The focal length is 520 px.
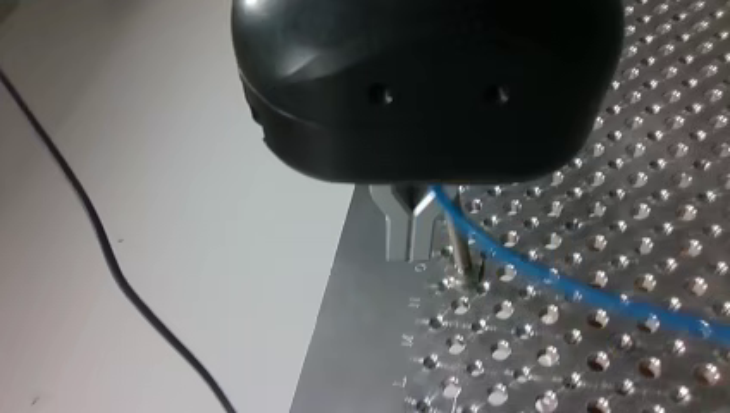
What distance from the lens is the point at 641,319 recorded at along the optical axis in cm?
22.8

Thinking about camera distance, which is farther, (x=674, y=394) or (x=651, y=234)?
(x=651, y=234)

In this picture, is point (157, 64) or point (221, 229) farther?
point (157, 64)

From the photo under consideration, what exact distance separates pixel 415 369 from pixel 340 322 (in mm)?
46

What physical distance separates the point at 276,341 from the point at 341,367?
0.131 feet

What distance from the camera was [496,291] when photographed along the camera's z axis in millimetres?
251

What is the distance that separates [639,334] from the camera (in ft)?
0.74

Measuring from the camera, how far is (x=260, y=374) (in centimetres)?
26.0

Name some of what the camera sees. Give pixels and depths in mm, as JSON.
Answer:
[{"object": "thin post", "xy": [462, 252], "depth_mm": 242}]

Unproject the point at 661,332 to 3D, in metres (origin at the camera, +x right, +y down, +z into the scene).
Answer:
(0.123, 0.047, 0.222)

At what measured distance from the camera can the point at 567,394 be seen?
0.22 m

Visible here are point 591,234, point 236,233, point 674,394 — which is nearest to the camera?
point 674,394

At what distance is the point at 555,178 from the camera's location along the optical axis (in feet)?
0.92

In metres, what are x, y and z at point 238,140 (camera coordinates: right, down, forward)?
(-0.093, -0.058, 0.366)

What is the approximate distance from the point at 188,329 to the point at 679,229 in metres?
0.25

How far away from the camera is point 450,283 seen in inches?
10.27

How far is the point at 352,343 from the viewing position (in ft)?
0.84

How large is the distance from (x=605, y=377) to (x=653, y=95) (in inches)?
6.62
